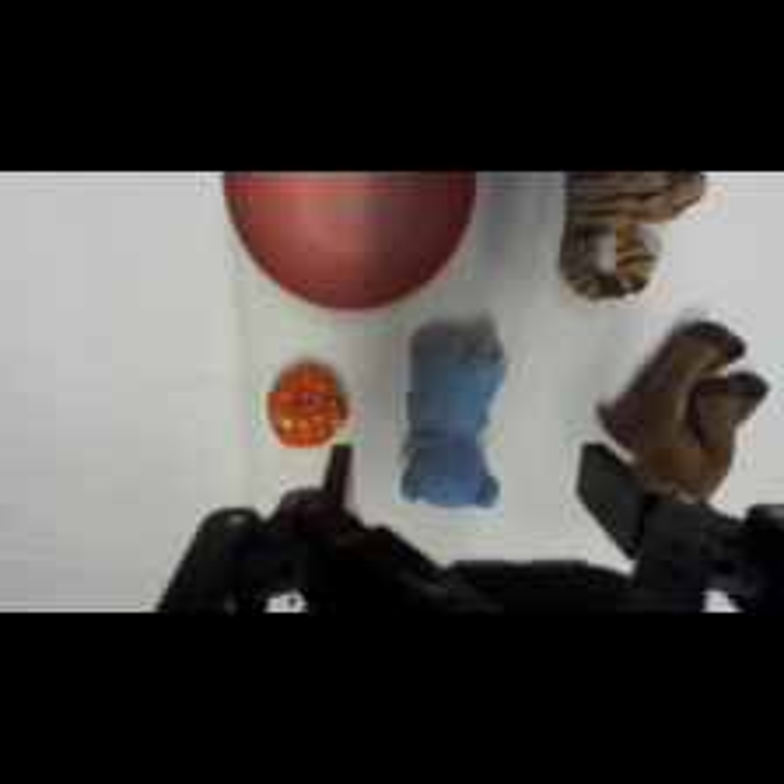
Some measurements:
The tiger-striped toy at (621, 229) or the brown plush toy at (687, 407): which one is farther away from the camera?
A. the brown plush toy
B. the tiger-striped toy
A. the brown plush toy
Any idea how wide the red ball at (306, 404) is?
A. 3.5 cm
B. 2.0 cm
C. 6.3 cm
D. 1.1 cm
C. 6.3 cm
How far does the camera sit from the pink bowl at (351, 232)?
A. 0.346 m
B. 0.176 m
A. 0.346 m
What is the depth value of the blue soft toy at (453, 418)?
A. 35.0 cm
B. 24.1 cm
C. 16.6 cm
A. 35.0 cm
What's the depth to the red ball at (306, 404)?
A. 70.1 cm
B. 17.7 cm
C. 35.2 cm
C. 35.2 cm
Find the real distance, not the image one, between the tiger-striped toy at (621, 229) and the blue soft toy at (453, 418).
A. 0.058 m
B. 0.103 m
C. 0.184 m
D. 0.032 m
C. 0.184 m
